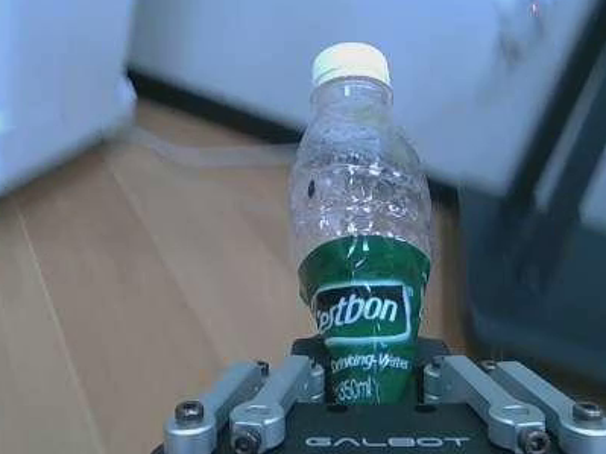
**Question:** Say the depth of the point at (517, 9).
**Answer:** 88.5 cm

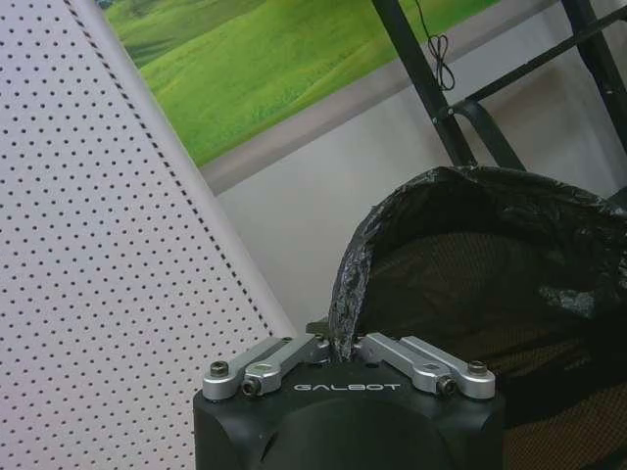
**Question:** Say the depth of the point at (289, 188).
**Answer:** 105.1 cm

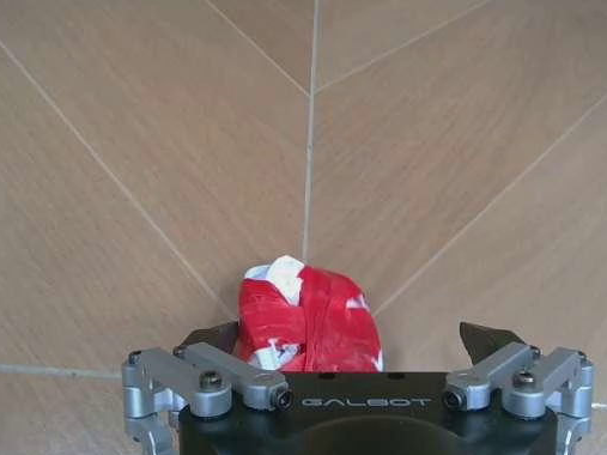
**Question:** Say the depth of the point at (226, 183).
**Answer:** 26.9 cm

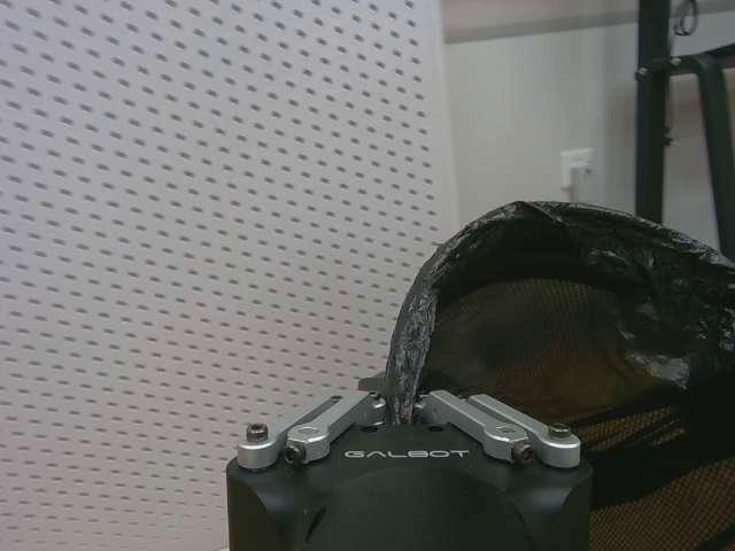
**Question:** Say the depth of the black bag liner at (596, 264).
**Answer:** 26.0 cm

